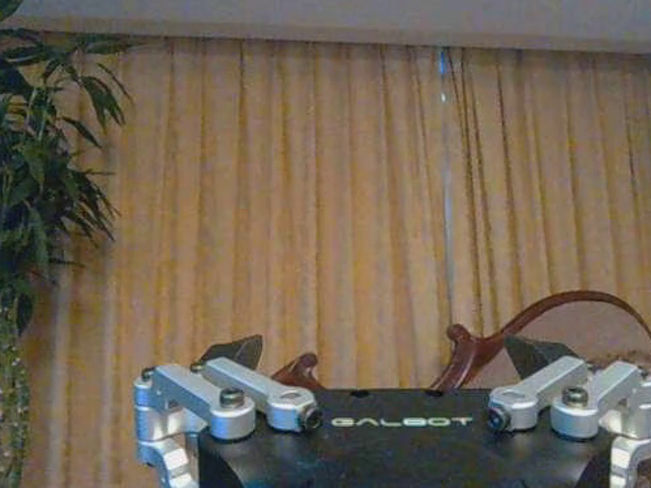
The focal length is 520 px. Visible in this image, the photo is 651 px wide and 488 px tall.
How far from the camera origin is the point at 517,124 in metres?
2.569

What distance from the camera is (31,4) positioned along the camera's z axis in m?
2.080

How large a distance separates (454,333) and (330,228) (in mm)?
797

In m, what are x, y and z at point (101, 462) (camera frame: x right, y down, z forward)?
(-0.929, 0.908, 2.221)

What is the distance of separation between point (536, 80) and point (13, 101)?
7.751ft

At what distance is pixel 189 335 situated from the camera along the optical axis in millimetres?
2321

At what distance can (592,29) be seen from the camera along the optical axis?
2275mm

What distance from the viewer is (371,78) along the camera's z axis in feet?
8.237

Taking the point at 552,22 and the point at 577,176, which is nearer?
the point at 552,22

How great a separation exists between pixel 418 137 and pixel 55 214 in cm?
159.2

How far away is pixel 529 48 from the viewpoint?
2.551 metres

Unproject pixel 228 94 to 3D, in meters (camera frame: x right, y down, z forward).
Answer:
(-0.456, -0.711, 2.450)

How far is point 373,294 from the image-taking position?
2.400 metres

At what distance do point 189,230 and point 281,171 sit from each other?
0.494 metres

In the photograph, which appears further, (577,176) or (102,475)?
(577,176)

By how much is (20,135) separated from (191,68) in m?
0.944

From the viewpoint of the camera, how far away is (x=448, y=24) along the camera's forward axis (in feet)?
7.380

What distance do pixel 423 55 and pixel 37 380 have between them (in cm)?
229.8

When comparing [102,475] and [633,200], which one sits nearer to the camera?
[102,475]

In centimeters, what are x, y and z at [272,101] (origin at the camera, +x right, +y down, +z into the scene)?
(-25.4, -68.6, 246.0)

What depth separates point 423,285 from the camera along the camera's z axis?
2392mm
